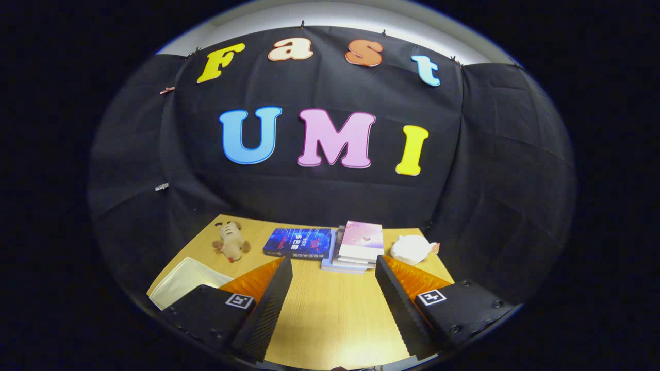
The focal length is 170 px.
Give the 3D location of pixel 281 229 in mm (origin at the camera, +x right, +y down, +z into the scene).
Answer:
(-244, 195, 731)

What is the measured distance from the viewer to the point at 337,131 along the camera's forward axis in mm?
717

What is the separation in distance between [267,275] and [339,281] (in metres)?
0.491

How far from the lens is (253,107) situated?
2.150ft

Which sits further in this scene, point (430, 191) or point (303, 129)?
point (430, 191)

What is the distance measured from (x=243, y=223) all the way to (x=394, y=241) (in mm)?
787

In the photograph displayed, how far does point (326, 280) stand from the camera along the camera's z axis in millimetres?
511

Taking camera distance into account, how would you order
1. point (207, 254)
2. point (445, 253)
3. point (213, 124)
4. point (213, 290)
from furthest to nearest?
point (445, 253), point (213, 124), point (207, 254), point (213, 290)

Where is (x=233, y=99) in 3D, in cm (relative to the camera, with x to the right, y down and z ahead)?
(-51.9, -54.8, 62.7)

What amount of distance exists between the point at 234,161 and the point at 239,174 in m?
0.090

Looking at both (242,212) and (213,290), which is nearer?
(213,290)

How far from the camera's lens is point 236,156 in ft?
2.461

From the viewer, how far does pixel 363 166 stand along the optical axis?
78.5 centimetres

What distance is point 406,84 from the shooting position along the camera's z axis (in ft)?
2.006

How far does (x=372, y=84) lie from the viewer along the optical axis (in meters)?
0.620

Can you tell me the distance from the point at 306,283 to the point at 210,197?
0.840m

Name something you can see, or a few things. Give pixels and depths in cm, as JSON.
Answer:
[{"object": "pale wooden tabletop", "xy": [330, 319], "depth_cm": 35.0}, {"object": "stacked books", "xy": [356, 247], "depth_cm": 57.2}]

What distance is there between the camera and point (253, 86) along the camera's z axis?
23.95 inches
